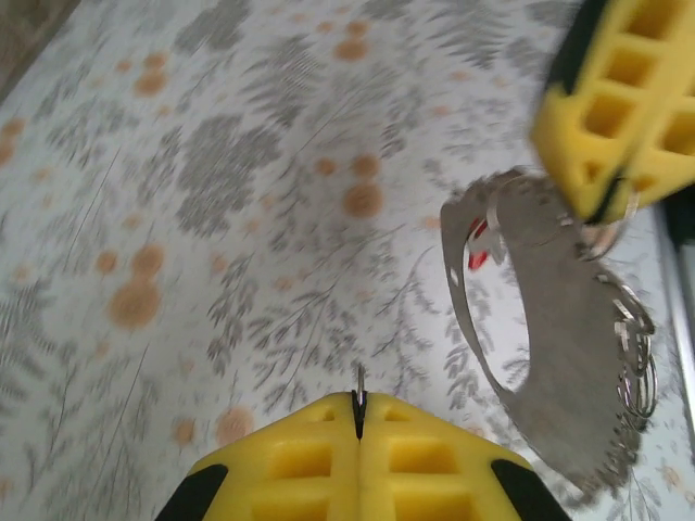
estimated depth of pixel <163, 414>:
31.7 cm.
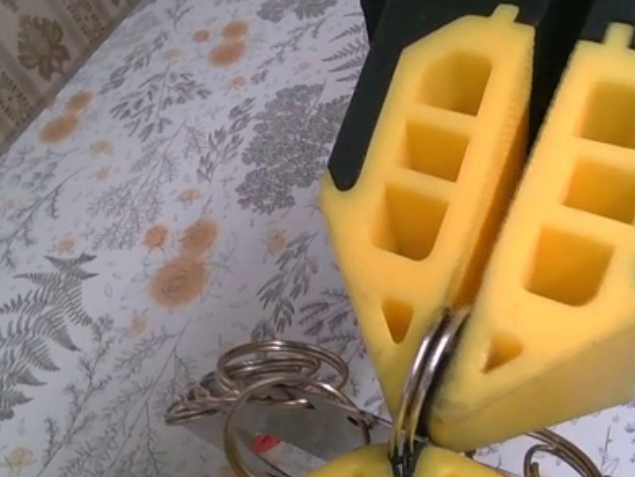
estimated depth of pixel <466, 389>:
8.4 cm.
